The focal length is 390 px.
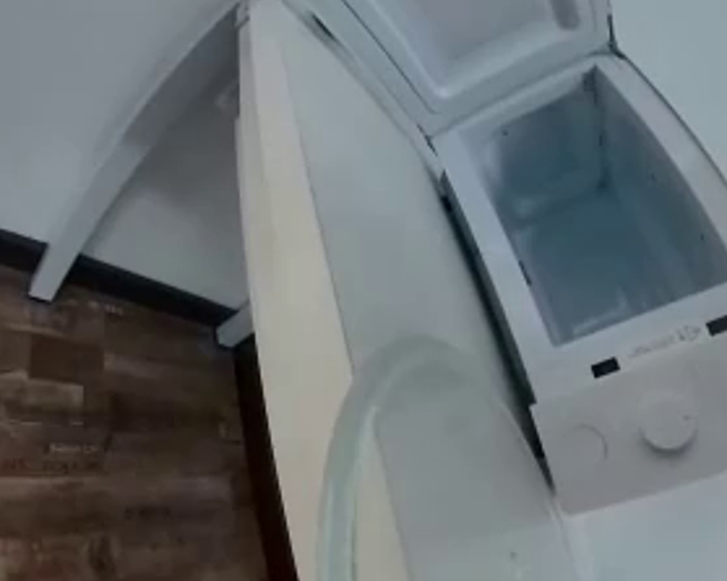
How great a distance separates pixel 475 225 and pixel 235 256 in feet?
2.110

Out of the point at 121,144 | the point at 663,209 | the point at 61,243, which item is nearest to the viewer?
the point at 663,209

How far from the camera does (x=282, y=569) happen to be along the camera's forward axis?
2.550ft

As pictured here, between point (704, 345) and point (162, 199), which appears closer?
point (704, 345)

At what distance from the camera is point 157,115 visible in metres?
0.555

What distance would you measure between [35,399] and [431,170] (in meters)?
0.760

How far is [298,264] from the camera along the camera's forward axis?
15.4 cm

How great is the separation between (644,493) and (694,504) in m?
0.377

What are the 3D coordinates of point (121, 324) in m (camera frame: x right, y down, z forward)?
(-0.550, 0.047, 0.847)

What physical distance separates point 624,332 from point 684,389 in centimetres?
7.4

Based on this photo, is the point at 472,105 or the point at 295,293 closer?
the point at 295,293

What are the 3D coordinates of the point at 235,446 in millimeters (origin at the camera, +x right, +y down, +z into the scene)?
(-335, 380, 929)

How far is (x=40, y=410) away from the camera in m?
0.605

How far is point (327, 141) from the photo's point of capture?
22.6 cm

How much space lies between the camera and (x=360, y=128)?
307mm

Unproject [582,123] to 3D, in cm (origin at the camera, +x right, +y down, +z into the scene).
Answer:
(26.5, -22.7, 47.3)

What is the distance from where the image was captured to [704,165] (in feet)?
0.966

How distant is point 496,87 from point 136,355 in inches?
33.42

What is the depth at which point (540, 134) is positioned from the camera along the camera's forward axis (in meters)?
0.495

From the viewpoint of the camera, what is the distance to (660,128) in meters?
0.328

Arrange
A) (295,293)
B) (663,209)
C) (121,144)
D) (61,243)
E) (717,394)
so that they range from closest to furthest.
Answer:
(295,293) → (717,394) → (663,209) → (121,144) → (61,243)

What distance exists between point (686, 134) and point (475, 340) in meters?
0.289

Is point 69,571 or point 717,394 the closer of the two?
point 717,394
